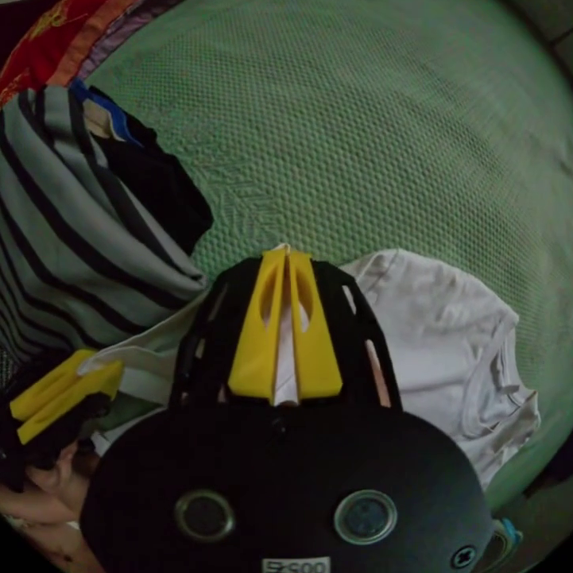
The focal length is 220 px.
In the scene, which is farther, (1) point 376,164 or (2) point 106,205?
(1) point 376,164

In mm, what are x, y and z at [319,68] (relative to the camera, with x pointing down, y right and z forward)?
(-273, 40, 194)

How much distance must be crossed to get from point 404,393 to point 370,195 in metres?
0.238

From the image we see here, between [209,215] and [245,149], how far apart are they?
8.6cm

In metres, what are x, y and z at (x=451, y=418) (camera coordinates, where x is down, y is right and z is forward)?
(0.207, 0.243, 0.249)

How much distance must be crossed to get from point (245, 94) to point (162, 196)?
171 mm

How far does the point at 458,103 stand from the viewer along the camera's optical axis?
0.609ft

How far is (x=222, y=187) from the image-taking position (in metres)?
0.220

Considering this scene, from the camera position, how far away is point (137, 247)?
0.122 metres

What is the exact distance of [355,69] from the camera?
190 mm

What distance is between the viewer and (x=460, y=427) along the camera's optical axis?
25.3cm

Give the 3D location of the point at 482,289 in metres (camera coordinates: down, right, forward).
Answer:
(0.012, 0.250, 0.218)

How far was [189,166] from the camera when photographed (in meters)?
0.219

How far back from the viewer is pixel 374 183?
210 millimetres

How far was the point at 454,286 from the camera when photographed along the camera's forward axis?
0.216 m

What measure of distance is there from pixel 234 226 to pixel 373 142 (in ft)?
0.592

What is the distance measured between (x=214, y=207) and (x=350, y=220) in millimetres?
147

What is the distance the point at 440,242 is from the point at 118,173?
324 millimetres

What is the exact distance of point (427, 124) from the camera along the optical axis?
0.195 metres

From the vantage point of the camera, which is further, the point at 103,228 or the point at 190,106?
the point at 190,106

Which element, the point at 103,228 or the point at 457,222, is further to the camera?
the point at 457,222
